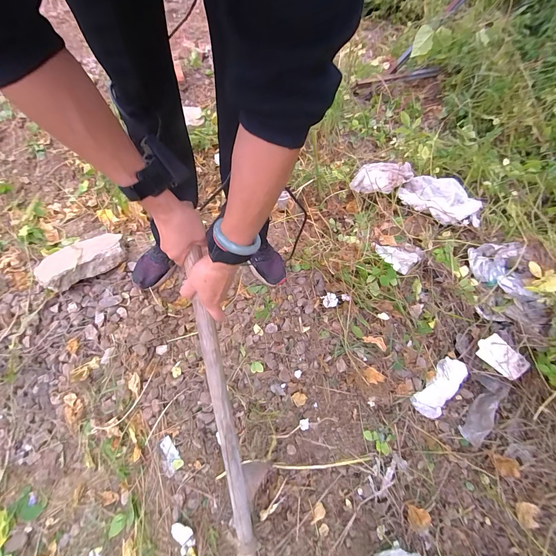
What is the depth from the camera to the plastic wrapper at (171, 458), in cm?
68.9
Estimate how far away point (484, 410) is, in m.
0.727
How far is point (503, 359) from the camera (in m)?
0.722
